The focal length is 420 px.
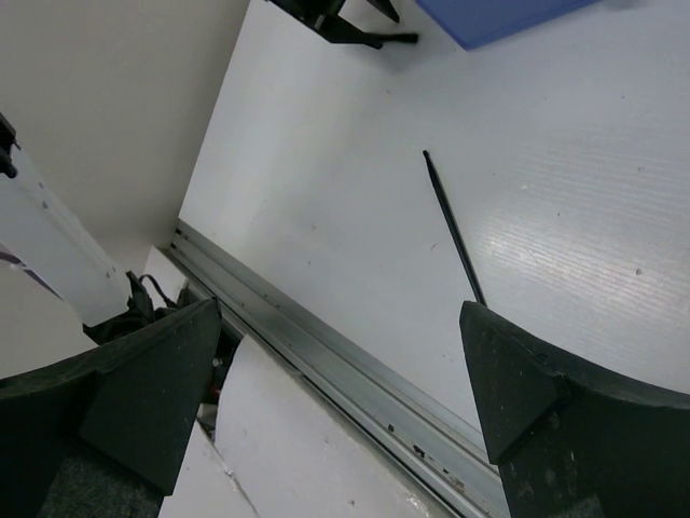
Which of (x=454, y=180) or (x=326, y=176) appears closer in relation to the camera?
(x=454, y=180)

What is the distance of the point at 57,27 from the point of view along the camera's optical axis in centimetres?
63.1

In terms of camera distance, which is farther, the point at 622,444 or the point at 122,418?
the point at 122,418

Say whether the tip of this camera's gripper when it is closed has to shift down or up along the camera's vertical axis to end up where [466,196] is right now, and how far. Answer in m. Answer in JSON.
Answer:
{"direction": "up", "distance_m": 0.066}

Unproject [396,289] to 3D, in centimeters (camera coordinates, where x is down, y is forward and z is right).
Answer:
(2.9, 36.7, 3.6)

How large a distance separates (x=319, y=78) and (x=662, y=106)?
14.82 inches

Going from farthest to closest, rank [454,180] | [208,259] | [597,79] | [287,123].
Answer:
[208,259] → [287,123] → [454,180] → [597,79]

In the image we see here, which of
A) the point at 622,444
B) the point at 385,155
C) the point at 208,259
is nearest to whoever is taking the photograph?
the point at 622,444

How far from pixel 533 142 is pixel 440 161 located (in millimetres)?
79

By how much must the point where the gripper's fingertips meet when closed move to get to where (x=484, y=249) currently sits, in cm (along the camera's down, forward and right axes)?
(-2.4, 16.5, 10.2)

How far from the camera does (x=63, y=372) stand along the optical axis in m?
0.082

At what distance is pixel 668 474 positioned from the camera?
5.5 cm

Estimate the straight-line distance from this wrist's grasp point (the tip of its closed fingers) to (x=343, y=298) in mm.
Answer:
264

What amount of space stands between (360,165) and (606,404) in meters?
0.388

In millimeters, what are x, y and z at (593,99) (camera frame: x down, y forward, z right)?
(-104, 279, 159)

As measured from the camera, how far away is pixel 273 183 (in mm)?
547

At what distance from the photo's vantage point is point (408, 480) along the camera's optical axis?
324 millimetres

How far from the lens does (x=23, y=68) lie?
62.1cm

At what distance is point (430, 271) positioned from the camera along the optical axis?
34.5 centimetres

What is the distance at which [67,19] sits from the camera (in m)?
0.636

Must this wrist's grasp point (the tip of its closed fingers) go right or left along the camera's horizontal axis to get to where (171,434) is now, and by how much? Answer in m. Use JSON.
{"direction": "left", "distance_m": 0.043}

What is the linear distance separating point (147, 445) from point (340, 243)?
0.339 meters

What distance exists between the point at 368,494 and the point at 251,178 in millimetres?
422

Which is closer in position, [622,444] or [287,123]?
[622,444]

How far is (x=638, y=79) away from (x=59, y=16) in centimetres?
76.3

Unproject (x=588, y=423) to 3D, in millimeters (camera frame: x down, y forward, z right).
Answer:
(27, 68, 38)

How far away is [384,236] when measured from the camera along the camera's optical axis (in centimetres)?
38.9
